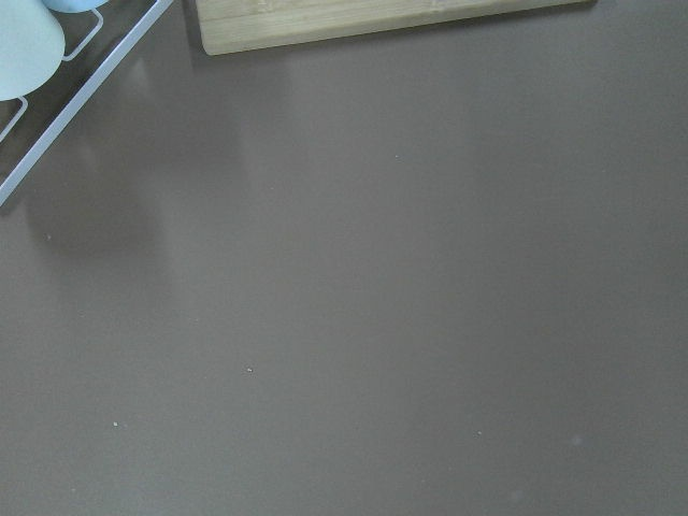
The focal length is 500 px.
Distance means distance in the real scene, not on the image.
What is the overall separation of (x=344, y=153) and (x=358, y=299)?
11.8cm

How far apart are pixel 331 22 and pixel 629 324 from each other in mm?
339

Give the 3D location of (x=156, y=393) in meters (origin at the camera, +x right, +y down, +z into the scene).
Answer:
(-0.146, 0.103, 0.389)

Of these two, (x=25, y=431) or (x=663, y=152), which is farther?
(x=663, y=152)

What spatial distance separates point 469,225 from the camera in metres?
0.404

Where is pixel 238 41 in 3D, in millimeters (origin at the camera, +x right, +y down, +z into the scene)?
(-82, -170, 386)

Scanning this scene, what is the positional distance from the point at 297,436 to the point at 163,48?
32.6 centimetres

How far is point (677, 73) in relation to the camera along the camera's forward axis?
41.6 cm

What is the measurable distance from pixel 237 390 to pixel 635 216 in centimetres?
35.2

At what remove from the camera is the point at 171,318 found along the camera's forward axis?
0.391 metres

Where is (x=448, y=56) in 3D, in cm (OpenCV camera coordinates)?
(8.5, -16.7, 40.8)

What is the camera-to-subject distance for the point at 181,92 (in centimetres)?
39.8

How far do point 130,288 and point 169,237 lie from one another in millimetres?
50

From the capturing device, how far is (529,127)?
16.09 inches

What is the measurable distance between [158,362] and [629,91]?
0.441 metres

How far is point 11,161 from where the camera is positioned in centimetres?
38.8

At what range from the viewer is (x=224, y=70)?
400mm

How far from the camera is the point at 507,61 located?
1.346 feet

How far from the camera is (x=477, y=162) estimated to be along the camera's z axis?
40.6cm
